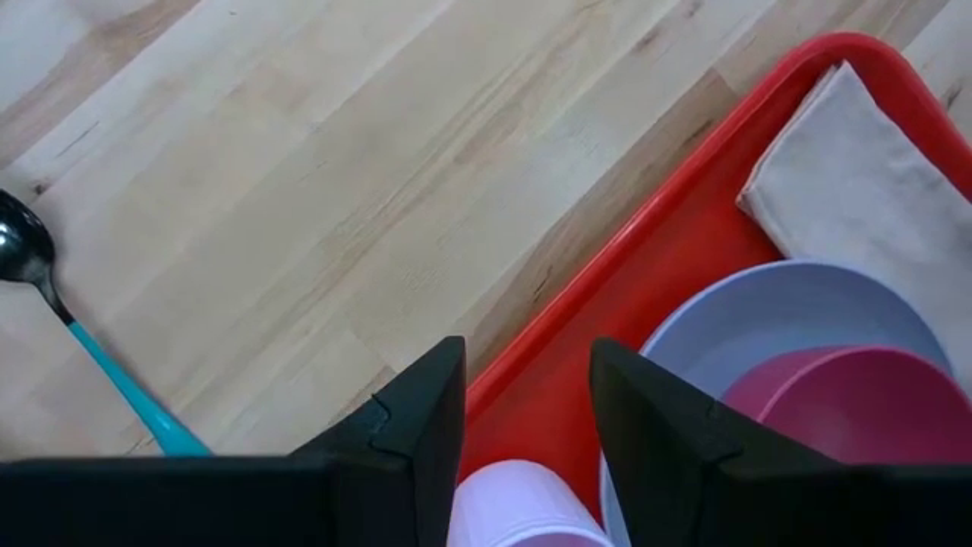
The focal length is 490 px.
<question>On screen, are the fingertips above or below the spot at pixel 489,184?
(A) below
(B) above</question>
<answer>(A) below</answer>
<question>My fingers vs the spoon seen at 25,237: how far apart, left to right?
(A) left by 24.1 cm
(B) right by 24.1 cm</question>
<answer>(A) left by 24.1 cm</answer>
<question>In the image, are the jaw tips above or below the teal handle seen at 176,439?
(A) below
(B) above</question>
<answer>(B) above</answer>
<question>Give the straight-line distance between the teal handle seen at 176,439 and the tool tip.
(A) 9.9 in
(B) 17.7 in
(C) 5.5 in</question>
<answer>(A) 9.9 in</answer>
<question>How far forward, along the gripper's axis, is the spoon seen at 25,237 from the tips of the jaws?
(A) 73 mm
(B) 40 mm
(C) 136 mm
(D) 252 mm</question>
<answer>(C) 136 mm</answer>
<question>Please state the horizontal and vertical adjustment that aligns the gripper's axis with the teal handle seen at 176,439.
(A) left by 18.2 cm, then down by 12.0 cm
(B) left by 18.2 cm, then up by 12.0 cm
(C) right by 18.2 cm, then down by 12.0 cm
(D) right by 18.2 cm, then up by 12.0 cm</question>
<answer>(A) left by 18.2 cm, then down by 12.0 cm</answer>
